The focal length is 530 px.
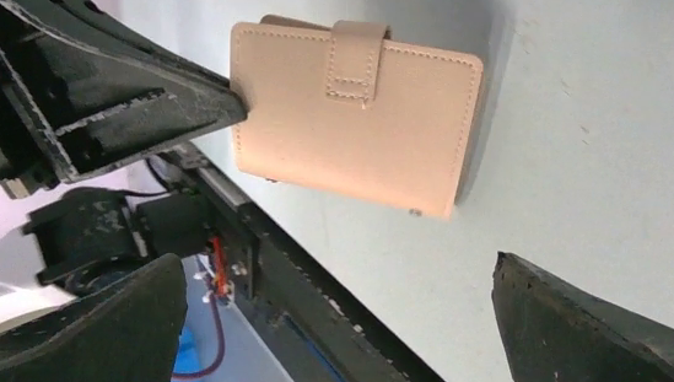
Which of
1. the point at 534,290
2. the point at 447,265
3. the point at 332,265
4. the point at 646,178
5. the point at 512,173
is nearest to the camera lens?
the point at 534,290

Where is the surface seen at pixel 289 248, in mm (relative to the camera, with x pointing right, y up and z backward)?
(-38, -45, -415)

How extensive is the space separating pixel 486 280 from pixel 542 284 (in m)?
0.136

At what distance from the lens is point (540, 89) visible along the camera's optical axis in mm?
200

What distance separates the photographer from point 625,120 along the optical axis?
6.98 inches

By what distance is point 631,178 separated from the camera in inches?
7.08

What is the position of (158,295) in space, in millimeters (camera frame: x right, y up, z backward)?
(-42, -25, -126)

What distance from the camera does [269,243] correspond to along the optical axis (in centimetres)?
43.1

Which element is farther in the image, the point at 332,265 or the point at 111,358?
the point at 332,265

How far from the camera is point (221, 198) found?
482 mm

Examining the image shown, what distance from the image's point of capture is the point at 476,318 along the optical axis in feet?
0.846

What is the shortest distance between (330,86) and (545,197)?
9.8 cm

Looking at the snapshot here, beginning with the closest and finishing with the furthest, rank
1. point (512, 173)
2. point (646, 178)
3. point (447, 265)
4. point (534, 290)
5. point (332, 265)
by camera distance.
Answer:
point (534, 290)
point (646, 178)
point (512, 173)
point (447, 265)
point (332, 265)

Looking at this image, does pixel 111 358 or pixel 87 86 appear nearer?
pixel 111 358

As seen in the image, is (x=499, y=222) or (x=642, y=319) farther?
(x=499, y=222)

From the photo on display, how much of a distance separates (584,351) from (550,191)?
0.125 m

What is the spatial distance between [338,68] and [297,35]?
0.022 metres

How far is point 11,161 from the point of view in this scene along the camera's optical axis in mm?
217

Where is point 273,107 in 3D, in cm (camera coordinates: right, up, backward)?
(-2.8, 3.6, -23.1)

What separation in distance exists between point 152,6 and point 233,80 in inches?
14.07

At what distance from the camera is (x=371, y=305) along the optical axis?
0.333 meters

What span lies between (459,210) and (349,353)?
0.539 feet

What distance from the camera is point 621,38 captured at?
0.565 ft
